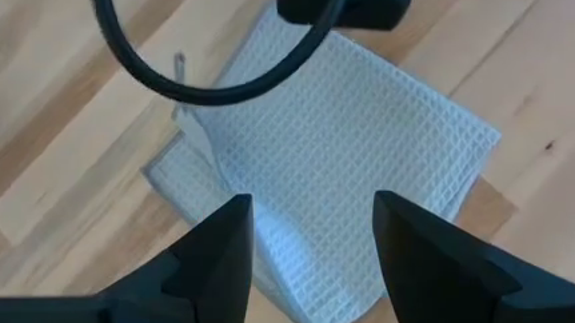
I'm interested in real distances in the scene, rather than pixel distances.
**Question:** Calculate the distance from point x=358, y=136 to point x=438, y=208. Round it.
**Answer:** 8 centimeters.

**Question:** Calculate the distance from point x=91, y=80 to point x=440, y=0. Round it.
**Answer:** 30 centimeters.

**Question:** Calculate the distance from point x=24, y=122 to point x=290, y=188. Round it.
**Answer:** 25 centimeters.

**Question:** I'd like the distance from the camera to point x=290, y=188. Round it.
**Answer:** 34 centimeters.

**Question:** Less than 16 centimeters from the camera: is that where point x=91, y=80 is? Reply YES or NO.
**Answer:** NO.

**Question:** Give the depth of point x=126, y=18 relative to the camera. Round it.
**Answer:** 37 centimeters.

**Question:** Quick one: depth of point x=24, y=122? Round it.
**Answer:** 37 centimeters.

**Question:** How far away from the viewer does point x=438, y=208 sit? Round it.
**Answer:** 32 centimeters.

